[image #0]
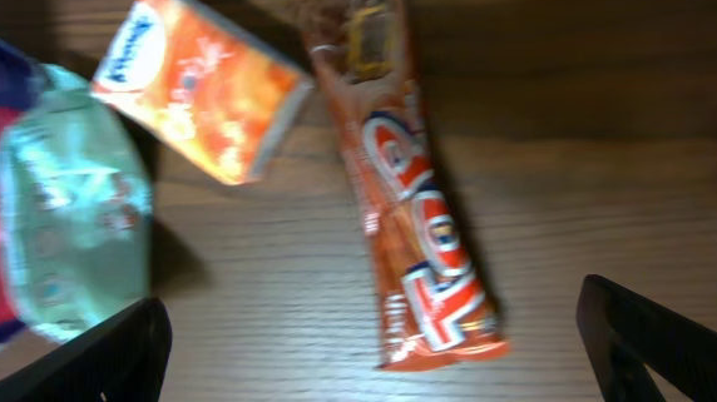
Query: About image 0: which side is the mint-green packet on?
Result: Left
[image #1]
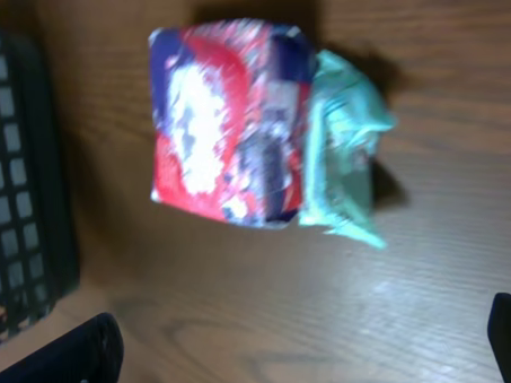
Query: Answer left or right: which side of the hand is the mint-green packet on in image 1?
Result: Right
